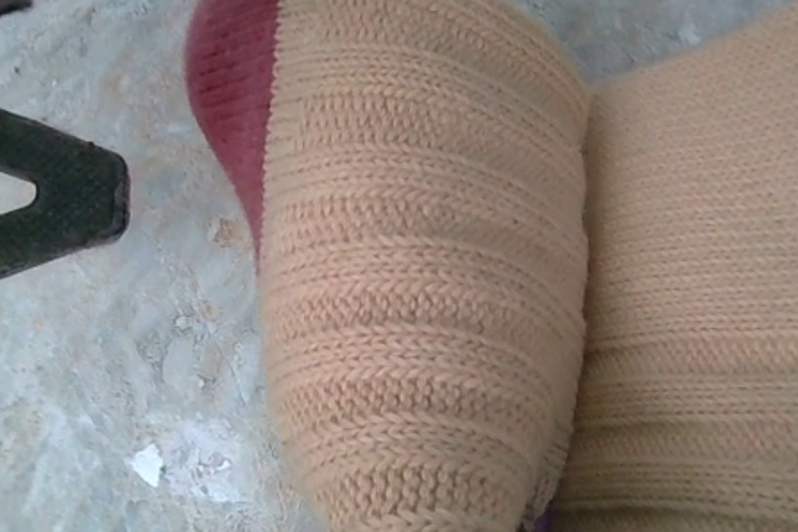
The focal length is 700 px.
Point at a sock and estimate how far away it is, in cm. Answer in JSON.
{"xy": [392, 122], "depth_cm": 8.0}
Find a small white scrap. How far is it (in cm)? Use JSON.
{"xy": [149, 463], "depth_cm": 15.9}
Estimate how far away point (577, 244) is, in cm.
9.1
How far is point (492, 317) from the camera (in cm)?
7.8
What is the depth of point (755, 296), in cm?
8.5
